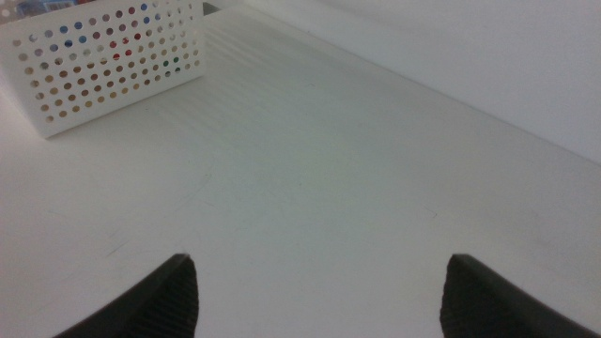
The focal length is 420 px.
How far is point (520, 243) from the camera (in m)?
0.427
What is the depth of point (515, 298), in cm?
9.0
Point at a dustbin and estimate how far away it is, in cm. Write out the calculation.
Location: (103, 65)
Endpoints: (11, 84), (202, 33)
Size in pixels = sqrt((202 - 11)**2 + (84 - 33)**2) = 198 px
Physical size ~ 24.5 cm
Distance from the camera = focal length * physical size / size in pixels = 420 * 24.5 / 198 = 52.0 cm
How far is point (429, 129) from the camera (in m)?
0.563
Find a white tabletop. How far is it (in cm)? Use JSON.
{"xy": [319, 188], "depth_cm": 48.1}
